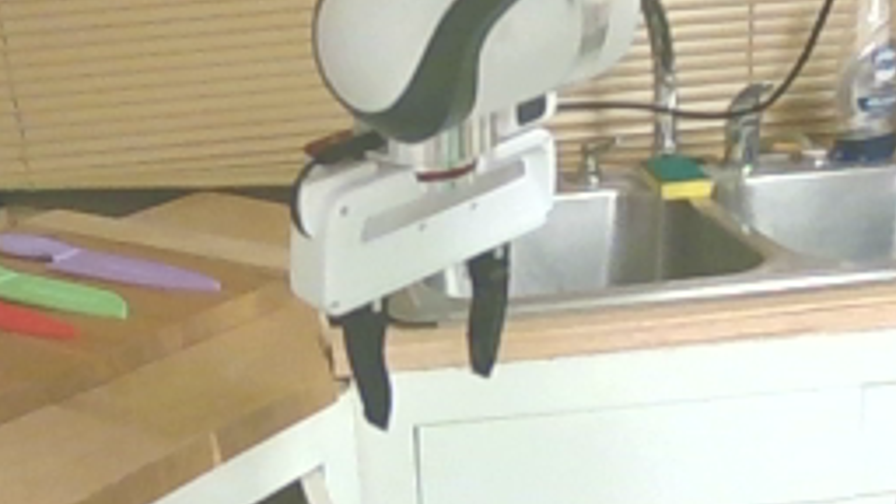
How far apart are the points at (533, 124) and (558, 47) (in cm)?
16.1
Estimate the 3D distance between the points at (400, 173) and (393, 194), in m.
0.01
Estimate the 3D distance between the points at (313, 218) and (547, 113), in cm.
17.1
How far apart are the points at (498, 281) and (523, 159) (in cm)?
8.3
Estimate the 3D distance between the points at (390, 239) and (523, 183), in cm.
11.2
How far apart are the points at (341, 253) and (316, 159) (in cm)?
5.7
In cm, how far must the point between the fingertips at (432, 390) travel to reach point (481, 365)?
4.0
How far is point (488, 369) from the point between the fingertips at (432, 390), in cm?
4.3
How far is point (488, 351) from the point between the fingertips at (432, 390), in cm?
4.6
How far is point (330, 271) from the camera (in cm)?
80.0
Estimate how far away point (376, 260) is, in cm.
82.1
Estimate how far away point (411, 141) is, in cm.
68.2
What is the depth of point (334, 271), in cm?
80.2
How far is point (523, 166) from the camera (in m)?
0.88
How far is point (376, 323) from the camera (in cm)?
85.0
